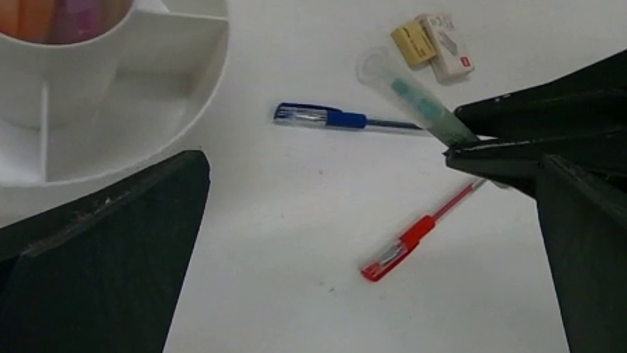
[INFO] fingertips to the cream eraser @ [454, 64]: 28.7 cm
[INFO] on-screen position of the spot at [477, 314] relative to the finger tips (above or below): below
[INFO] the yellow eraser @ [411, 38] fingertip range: 27.6 cm
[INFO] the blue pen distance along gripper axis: 13.5 cm
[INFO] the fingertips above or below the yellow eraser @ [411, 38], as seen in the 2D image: below
